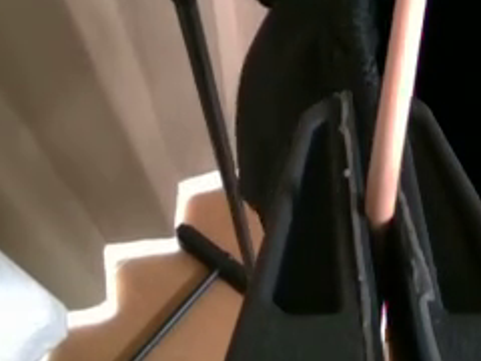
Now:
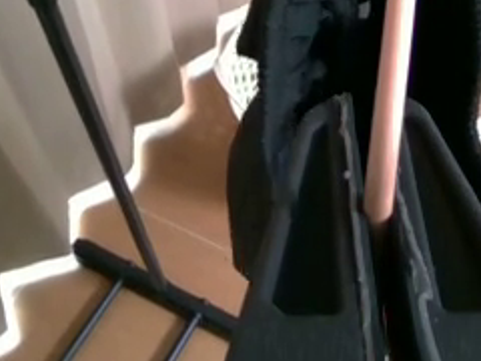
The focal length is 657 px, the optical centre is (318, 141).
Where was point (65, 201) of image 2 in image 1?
[175, 186]
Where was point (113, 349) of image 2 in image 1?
[202, 338]
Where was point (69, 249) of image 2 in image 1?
[173, 232]
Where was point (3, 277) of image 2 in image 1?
[109, 249]
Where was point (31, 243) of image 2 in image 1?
[138, 221]
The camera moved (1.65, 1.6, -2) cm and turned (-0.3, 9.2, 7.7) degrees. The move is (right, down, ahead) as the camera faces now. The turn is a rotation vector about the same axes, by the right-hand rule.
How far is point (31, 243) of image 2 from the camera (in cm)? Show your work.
Same point in image 1: (138, 221)
Lens distortion: small
Without the rotation = (138, 221) rotated by (0.3, -9.2, -7.7) degrees = (32, 254)
Parallax in y = 254 - 243 = 11 px
Pixels from centre = 254 - 141 = 113 px
Depth = (focal length · move down - pixels from centre · move ahead) / parallax = (657 · 1.6 - 113 · (-2)) / 11 = (1051.2 - (-226)) / 11 = 1277.2 / 11 = 116.1 cm
